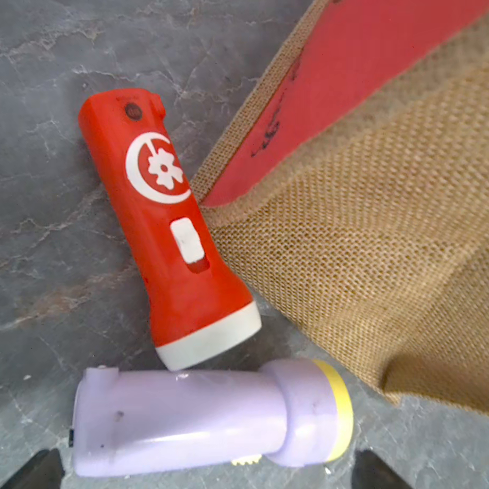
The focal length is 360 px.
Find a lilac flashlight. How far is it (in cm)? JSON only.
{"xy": [151, 421], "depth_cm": 13.5}
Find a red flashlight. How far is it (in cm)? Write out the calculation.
Position in the image: (204, 315)
Edge pixels: (125, 88), (215, 354)
Span in pixels = √((215 - 125)² + (354 - 88)²) = 281 px
Actual span ≈ 11.3 cm
Distance = focal length · actual span / span in pixels = 360 · 11.3 / 281 = 14.5 cm
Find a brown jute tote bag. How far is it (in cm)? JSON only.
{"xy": [456, 184], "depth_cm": 11.6}
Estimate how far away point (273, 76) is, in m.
0.229
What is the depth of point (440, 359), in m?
0.196
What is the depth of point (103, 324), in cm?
16.6
